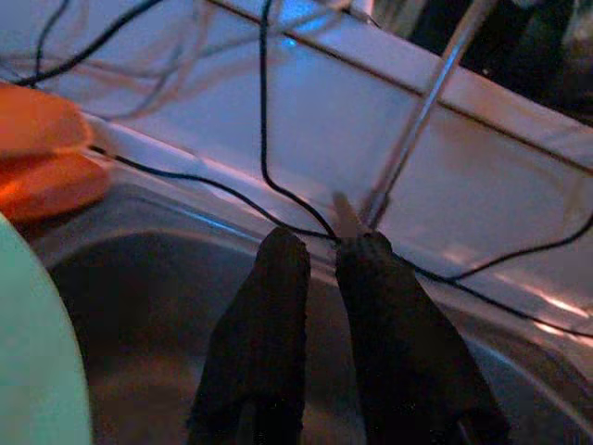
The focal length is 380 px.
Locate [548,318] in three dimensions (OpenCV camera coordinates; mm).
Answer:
(330, 130, 482)

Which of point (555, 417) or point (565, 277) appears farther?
point (565, 277)

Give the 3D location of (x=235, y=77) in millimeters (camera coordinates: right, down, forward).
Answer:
(-65, -152, 398)

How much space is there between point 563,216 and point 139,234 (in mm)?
466

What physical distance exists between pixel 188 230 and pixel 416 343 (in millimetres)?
317

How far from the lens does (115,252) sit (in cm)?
30.0

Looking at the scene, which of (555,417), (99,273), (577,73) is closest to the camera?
(99,273)

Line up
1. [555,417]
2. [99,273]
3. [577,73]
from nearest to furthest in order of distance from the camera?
[99,273], [555,417], [577,73]

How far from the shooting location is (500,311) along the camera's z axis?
46.7 cm

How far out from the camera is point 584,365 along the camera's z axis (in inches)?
16.68

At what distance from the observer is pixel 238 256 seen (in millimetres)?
367

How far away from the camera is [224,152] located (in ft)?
1.420

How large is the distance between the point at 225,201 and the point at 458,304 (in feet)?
0.977

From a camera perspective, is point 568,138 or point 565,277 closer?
point 568,138

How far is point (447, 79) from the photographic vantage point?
1.118 feet

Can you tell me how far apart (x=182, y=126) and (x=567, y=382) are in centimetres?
49.2

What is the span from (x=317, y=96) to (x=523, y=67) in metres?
0.244

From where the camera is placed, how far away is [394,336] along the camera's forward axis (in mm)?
64

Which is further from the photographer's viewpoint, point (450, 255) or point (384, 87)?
point (450, 255)

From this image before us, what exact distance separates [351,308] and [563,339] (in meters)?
0.517

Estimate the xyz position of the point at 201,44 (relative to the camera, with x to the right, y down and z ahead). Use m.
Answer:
(-0.098, -0.181, 0.382)

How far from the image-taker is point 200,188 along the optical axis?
430mm

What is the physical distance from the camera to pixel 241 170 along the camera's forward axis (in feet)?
1.443
